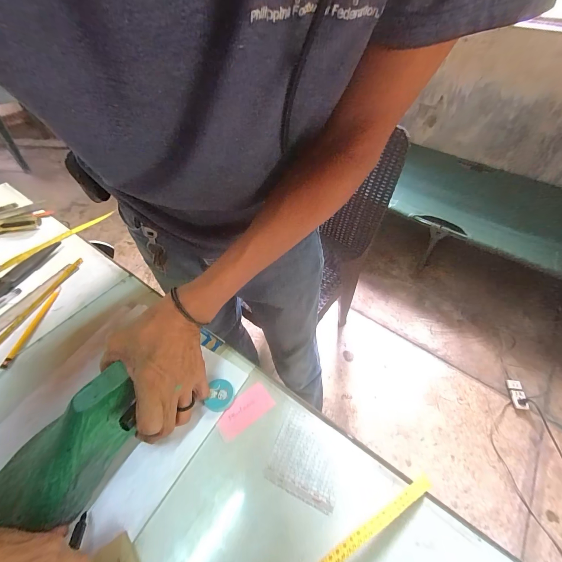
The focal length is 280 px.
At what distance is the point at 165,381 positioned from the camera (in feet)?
0.957

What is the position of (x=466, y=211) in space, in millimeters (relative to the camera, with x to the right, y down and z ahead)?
(963, -361, 1473)

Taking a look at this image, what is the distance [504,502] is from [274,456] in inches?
41.55

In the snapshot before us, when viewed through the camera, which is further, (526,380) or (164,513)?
(526,380)

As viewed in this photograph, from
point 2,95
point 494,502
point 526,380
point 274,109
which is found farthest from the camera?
point 2,95

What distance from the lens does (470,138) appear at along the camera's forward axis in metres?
1.431

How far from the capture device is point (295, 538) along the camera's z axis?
28.8cm

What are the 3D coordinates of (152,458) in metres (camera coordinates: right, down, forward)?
(-0.148, 0.205, 0.328)

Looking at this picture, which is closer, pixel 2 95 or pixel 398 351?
pixel 398 351

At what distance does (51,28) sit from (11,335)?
44.6cm

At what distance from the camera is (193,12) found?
162mm

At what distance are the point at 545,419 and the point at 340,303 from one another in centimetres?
84.6

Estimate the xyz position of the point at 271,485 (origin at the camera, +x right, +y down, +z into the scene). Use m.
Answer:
(-0.011, 0.228, 0.316)

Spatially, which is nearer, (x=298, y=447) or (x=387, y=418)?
(x=298, y=447)

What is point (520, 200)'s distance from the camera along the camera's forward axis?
1.401 meters

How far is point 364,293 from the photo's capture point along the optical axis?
137.7 cm

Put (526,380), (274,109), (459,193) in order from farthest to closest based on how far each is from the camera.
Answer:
(459,193)
(526,380)
(274,109)

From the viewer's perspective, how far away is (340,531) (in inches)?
11.43

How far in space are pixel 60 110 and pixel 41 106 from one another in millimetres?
10

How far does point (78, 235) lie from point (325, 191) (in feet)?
1.786

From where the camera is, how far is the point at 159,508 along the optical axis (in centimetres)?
30.3

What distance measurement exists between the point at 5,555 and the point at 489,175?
191.1cm

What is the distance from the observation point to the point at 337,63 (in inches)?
7.69
